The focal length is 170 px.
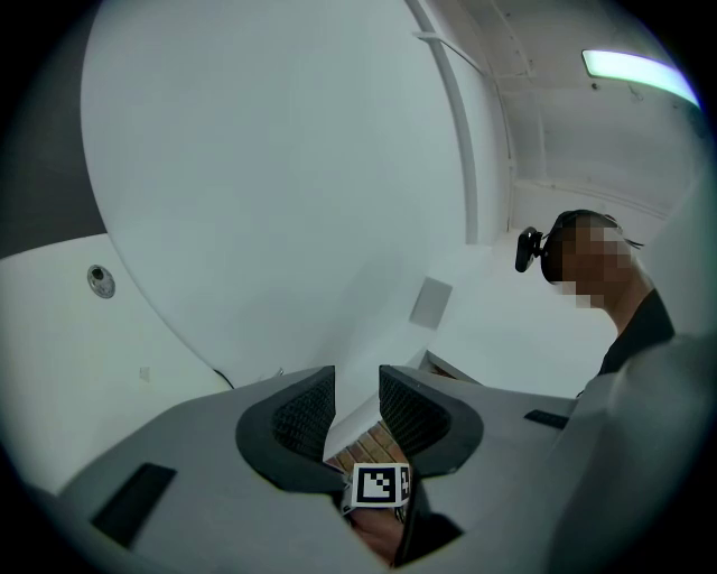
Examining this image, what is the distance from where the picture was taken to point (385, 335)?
73.8 centimetres

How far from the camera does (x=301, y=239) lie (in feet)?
1.366

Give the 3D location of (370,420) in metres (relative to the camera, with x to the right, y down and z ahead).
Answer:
(0.061, 0.593, 0.607)

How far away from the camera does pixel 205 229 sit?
0.281m

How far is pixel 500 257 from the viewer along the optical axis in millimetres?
1035

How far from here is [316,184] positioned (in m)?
0.390

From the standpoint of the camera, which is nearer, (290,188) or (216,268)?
(216,268)

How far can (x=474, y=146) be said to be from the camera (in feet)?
2.133

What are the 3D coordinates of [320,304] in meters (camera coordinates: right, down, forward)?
(-0.108, 0.063, 0.507)

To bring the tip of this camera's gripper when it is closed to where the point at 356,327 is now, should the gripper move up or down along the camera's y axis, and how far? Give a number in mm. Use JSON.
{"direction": "down", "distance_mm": 113}

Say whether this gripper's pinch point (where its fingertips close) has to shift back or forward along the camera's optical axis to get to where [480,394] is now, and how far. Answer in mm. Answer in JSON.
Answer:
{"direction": "back", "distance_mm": 55}

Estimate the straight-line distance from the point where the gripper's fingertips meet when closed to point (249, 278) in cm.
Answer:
37.9

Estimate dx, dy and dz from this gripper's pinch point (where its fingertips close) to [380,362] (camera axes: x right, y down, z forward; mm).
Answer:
(93, 276, 549)

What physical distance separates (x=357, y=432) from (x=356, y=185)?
92.9 cm

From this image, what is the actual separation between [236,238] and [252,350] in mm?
309

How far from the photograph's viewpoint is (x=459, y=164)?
0.714 meters

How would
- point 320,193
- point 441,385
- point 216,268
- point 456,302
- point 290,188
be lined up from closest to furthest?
point 441,385
point 216,268
point 290,188
point 320,193
point 456,302

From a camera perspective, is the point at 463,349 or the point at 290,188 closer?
the point at 290,188

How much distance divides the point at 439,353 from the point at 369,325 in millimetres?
339

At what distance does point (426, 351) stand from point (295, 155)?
851 millimetres

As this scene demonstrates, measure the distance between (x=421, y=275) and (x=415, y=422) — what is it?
756 millimetres

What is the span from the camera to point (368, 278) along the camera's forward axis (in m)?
0.581

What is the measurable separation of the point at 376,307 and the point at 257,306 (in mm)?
424

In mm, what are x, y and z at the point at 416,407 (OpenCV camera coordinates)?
(28, 57, 65)

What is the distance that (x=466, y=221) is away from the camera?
0.889m

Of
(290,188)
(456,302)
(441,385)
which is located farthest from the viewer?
(456,302)

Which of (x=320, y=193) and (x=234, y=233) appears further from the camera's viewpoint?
(x=320, y=193)
